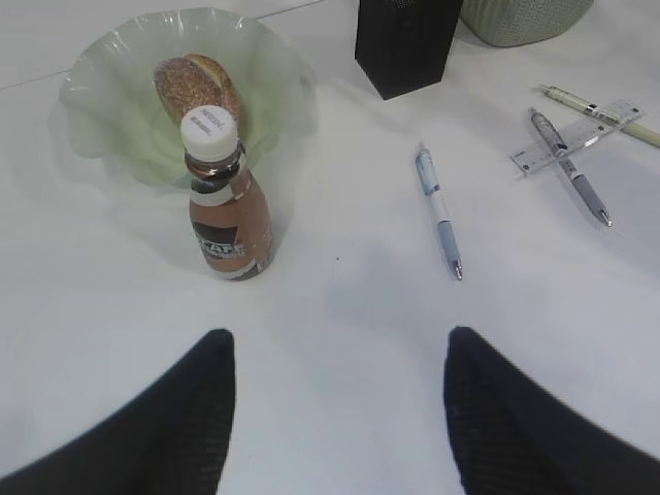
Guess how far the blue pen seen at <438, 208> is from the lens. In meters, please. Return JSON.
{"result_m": 0.460}
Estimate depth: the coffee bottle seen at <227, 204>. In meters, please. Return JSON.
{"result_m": 0.339}
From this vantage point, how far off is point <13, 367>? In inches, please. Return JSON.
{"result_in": 15.2}
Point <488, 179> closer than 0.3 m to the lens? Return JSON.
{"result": false}
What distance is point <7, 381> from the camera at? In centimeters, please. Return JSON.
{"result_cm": 38.0}
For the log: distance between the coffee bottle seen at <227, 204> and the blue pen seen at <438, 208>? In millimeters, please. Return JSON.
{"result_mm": 206}
